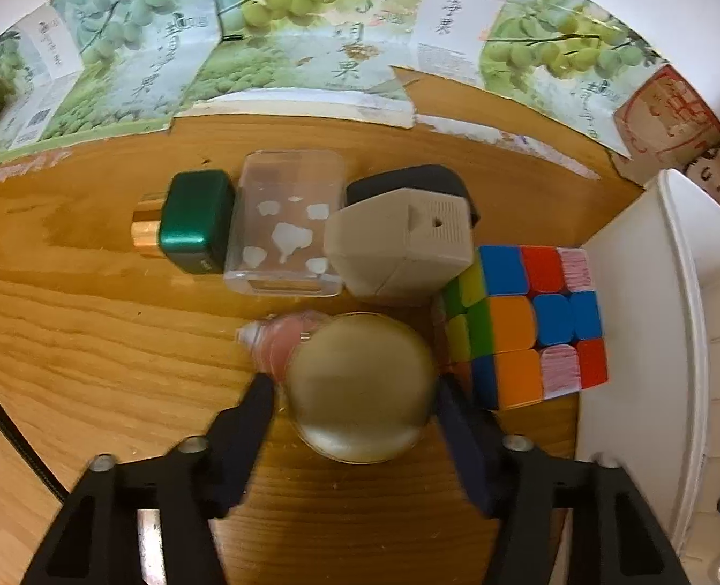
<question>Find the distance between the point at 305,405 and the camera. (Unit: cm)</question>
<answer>10.3</answer>
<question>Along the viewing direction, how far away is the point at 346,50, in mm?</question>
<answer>199</answer>
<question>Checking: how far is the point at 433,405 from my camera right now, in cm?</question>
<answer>10.9</answer>
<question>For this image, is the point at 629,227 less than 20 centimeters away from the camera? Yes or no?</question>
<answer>yes</answer>
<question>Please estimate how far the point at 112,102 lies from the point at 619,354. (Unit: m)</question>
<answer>0.366</answer>
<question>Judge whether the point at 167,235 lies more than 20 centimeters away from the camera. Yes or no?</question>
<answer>no</answer>
